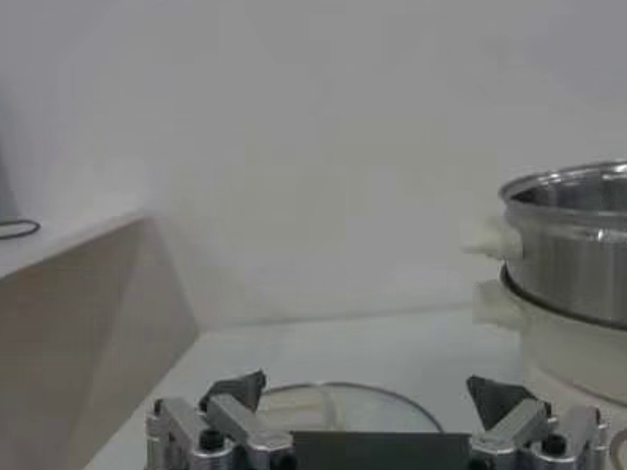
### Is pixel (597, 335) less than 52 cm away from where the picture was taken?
Yep.

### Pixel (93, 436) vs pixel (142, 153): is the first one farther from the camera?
Yep.

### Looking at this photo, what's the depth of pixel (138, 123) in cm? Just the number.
80.5

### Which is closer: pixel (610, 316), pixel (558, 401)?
pixel (610, 316)

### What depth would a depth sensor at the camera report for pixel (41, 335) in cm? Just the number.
91.0

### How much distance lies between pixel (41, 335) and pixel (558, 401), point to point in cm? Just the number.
84.2

